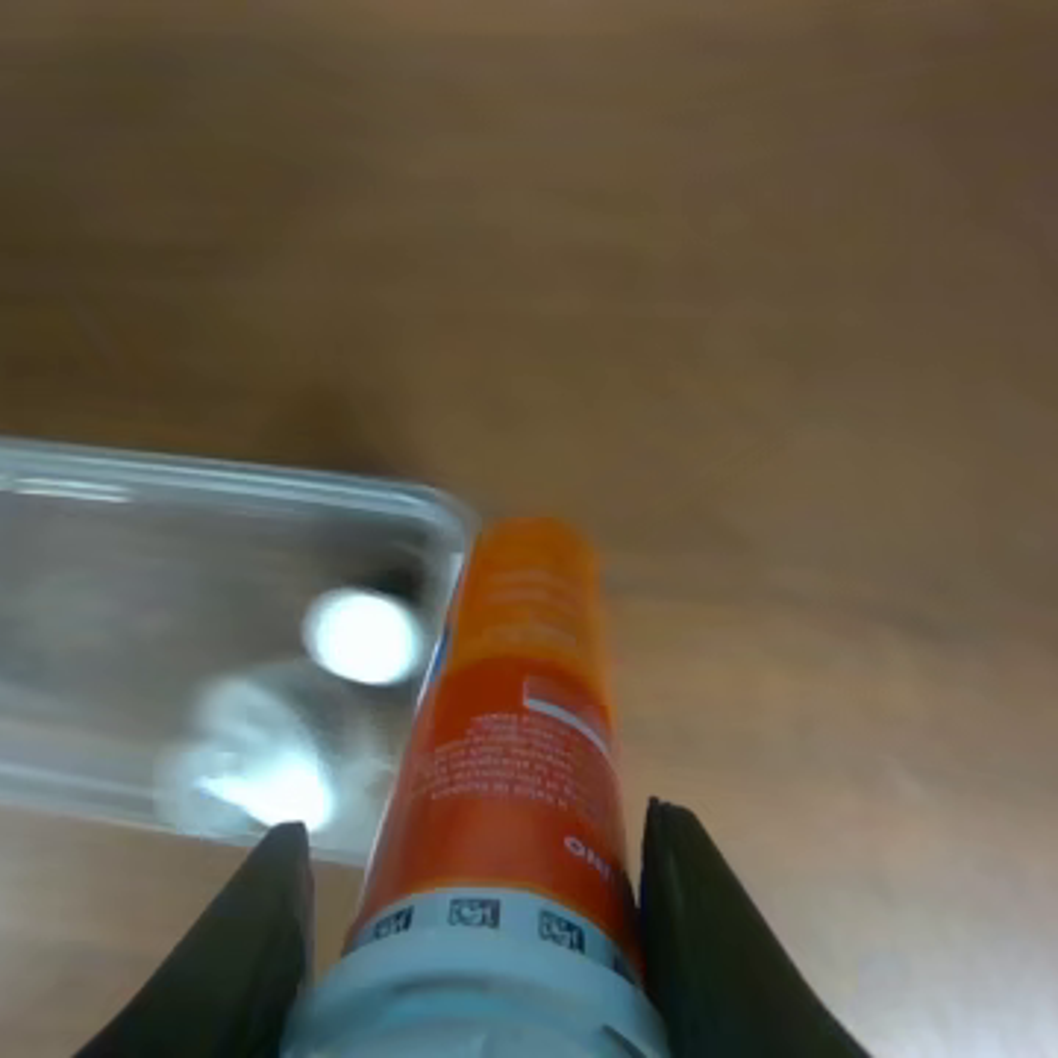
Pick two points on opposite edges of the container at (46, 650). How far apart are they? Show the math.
Actual size ~ 17.2 cm
Opposite edges: (20, 802), (82, 449)
Size in the image = sqrt((82 - 20)**2 + (802 - 449)**2) = 358 px
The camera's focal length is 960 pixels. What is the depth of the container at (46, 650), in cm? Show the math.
Distance from the camera = focal length * actual size / size in the image = 960 * 17.2 / 358 = 46.1 cm
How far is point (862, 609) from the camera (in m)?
0.403
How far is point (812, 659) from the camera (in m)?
0.404
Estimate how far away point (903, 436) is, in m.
0.408
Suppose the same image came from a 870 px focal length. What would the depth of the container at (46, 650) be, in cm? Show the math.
Distance from the camera = focal length * actual size / size in the image = 870 * 17.2 / 358 = 41.8 cm
